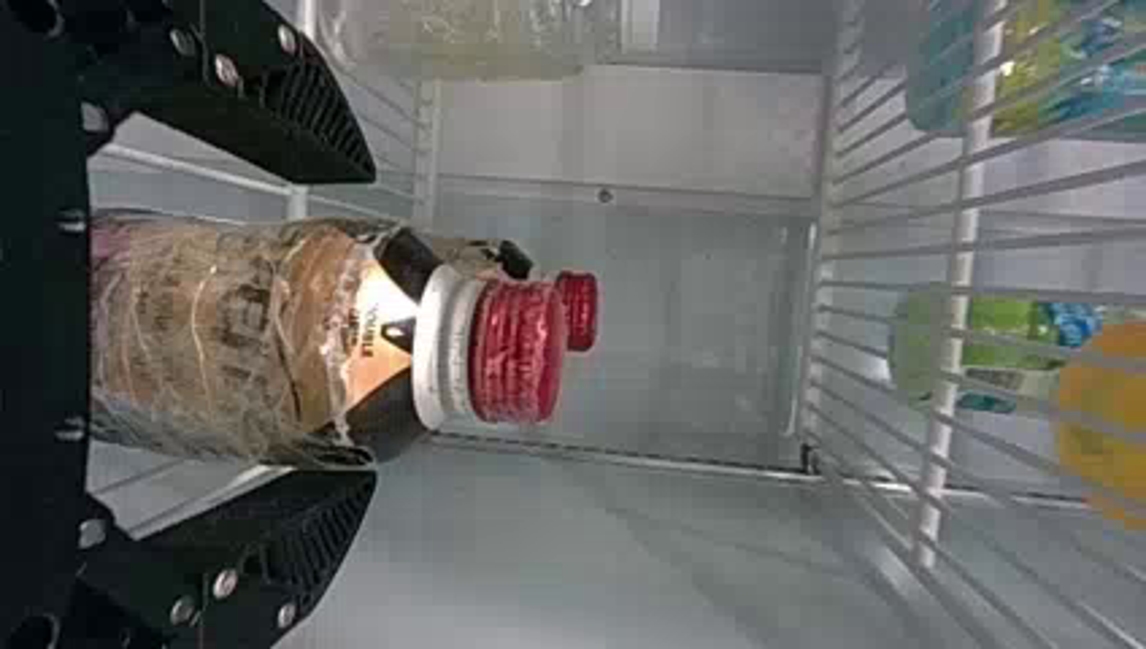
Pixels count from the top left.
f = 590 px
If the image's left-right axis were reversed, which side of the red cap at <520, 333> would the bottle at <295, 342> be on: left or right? right
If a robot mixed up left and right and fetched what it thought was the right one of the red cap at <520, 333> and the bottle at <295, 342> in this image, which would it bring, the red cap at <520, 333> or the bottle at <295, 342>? the bottle
